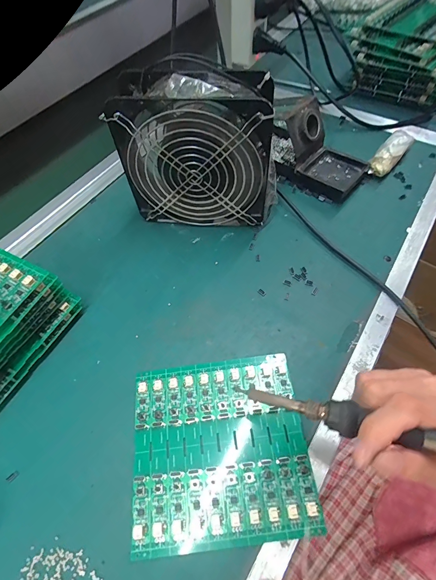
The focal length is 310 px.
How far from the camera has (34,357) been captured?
0.296 meters

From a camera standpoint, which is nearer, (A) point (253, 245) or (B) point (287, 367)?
(B) point (287, 367)

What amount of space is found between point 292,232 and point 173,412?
239mm

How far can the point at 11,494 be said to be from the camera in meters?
0.248

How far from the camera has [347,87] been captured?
502mm

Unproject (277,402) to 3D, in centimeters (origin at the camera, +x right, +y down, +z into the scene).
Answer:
(4.2, 8.0, 22.3)

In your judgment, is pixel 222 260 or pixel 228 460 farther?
pixel 222 260

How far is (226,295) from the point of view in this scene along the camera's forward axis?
0.333 meters

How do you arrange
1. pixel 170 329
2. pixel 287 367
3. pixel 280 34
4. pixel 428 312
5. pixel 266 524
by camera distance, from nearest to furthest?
pixel 266 524, pixel 287 367, pixel 170 329, pixel 280 34, pixel 428 312

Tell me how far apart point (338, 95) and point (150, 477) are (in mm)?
603

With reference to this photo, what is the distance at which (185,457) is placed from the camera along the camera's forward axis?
254mm

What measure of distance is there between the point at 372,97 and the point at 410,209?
233mm

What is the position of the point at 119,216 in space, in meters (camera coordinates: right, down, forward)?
(-0.124, -0.092, 0.397)

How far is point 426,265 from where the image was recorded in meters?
0.904

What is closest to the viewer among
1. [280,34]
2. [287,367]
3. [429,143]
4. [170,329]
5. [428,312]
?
[287,367]

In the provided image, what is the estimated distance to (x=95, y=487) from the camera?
0.250m

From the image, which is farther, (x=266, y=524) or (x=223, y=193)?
(x=223, y=193)

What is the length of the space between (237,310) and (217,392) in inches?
3.38

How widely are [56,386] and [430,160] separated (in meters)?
0.529

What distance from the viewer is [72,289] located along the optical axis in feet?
1.102

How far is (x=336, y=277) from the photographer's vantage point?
338 mm

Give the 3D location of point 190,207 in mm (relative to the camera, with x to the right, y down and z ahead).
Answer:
(-32, -95, 361)

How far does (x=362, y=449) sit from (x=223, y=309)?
177 millimetres
